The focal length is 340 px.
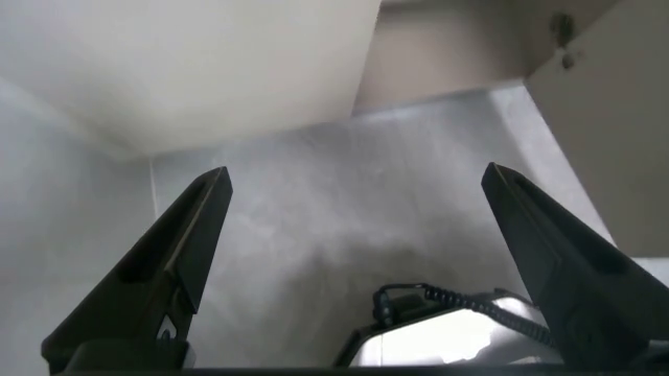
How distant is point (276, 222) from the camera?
0.702 m

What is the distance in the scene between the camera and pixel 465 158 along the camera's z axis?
77.5 centimetres

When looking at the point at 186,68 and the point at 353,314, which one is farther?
the point at 353,314

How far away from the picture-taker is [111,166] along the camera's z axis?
0.573 meters

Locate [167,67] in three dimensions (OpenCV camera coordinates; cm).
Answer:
(-20.2, -15.3, 41.1)

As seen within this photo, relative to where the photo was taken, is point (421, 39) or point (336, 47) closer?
point (336, 47)

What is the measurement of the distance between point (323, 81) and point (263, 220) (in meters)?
0.310

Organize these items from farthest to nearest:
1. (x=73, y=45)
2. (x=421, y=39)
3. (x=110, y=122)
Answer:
(x=421, y=39), (x=110, y=122), (x=73, y=45)

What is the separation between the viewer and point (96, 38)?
34.0cm

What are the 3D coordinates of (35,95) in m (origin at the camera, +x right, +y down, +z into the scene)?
(-0.358, -0.117, 0.404)

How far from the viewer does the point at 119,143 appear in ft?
1.884

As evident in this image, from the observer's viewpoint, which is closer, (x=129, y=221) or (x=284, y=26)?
(x=284, y=26)

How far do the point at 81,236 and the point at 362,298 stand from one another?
0.489 metres

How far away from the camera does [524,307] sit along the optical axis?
18.09 inches

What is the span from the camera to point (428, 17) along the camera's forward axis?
0.717 meters

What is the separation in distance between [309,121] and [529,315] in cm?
50.0

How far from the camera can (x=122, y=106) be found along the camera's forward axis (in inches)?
18.51

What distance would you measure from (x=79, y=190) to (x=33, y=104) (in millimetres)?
127

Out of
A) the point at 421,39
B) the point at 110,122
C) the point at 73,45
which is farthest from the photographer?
the point at 421,39

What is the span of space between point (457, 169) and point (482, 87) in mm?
182

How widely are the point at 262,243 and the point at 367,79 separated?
40.4 centimetres

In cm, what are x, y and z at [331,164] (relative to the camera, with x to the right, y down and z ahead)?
(-0.6, -6.1, 73.4)

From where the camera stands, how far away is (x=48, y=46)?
13.18 inches
